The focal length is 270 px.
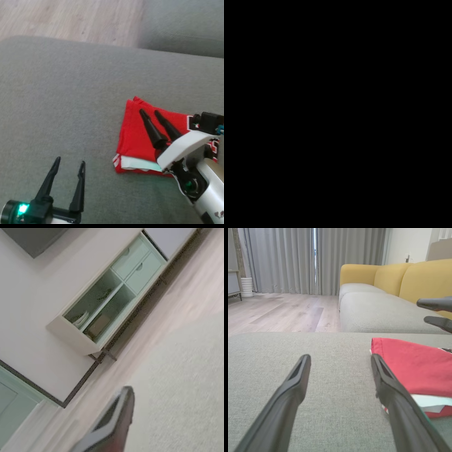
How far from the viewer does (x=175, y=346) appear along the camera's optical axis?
1.564 ft

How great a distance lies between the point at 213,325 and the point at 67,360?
198.0cm

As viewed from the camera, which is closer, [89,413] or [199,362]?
[199,362]

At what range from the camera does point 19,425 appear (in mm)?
2603

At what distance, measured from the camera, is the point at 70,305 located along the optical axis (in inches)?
75.20

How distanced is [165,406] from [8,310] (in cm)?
206.5

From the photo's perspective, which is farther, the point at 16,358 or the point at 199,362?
the point at 16,358

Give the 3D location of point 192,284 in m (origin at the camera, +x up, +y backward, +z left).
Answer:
(0.416, -1.941, -0.585)

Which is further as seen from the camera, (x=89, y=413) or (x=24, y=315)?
(x=24, y=315)

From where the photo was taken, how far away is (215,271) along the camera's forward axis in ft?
5.752

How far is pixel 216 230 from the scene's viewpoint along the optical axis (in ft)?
8.313

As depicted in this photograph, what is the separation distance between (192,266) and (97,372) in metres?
1.188

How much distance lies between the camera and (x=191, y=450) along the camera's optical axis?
0.242m

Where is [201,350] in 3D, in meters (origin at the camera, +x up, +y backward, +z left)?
(-0.013, -0.374, -0.128)

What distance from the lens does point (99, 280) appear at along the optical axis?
7.136ft

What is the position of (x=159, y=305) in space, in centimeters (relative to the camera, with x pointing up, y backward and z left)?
(28.8, -222.7, -38.5)

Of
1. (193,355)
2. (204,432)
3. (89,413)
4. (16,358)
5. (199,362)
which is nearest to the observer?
(204,432)

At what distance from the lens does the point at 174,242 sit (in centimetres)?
241.2

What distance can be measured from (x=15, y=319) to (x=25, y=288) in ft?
0.802

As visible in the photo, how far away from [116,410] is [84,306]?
2095 mm

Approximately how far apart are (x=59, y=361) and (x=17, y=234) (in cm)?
95.6

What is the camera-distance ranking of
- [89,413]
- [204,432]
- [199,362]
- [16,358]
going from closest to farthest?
[204,432], [199,362], [89,413], [16,358]

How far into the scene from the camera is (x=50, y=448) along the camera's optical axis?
6.037 ft
